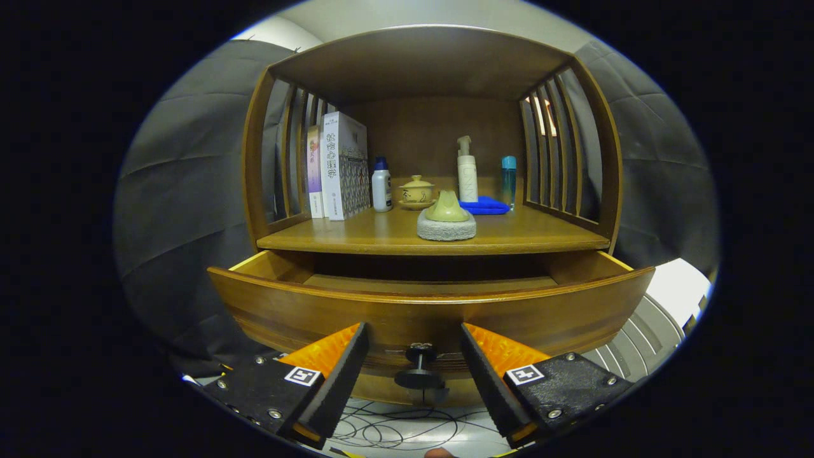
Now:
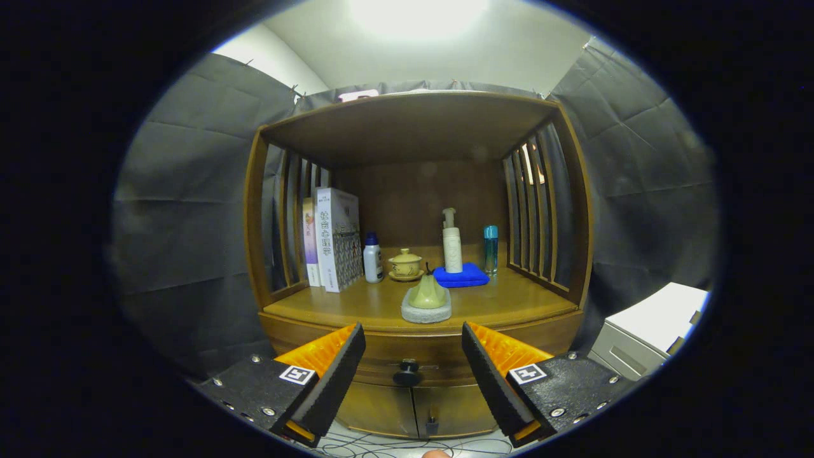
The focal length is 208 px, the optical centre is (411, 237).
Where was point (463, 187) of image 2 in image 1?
[478, 122]
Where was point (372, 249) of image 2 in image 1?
[382, 174]
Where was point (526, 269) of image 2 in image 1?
[546, 205]
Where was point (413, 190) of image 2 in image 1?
[425, 122]
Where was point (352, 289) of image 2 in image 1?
[358, 218]
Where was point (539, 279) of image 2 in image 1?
[562, 214]
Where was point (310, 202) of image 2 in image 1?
[316, 129]
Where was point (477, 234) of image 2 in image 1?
[493, 166]
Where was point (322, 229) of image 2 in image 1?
[327, 152]
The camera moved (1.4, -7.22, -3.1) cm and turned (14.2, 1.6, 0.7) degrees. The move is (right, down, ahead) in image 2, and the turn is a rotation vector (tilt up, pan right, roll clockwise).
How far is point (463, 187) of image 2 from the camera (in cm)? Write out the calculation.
Match in image 1: (478, 122)
Lens distortion: too large to triangulate
Depth by eye ~ 58.0 cm
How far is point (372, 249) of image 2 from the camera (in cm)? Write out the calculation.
Match in image 1: (382, 174)
Lens distortion: too large to triangulate
Depth by eye ~ 47.7 cm
